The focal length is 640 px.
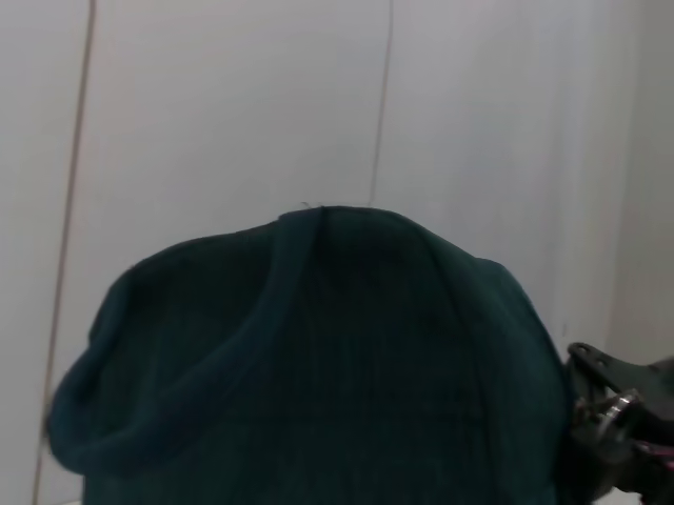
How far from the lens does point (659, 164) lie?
1477 millimetres

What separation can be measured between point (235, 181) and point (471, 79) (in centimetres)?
45.8

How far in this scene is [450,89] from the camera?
847 millimetres

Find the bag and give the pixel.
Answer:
(316, 369)

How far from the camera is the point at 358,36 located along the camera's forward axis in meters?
0.692

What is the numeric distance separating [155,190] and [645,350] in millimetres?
1276

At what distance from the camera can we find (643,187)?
148.8 centimetres

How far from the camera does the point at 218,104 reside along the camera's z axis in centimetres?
55.2

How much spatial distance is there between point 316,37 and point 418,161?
223mm

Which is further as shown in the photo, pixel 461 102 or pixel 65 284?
pixel 461 102

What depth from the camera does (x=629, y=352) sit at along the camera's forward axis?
57.34 inches

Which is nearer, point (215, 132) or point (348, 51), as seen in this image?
point (215, 132)

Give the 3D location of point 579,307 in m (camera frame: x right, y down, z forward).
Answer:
(0.504, 0.106, 1.304)

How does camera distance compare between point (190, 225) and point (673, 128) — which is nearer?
point (190, 225)

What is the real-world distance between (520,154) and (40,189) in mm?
782

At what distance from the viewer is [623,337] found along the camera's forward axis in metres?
1.466

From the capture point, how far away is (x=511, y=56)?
3.236 ft

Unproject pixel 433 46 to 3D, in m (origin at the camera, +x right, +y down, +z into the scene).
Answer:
(0.129, -0.262, 0.809)
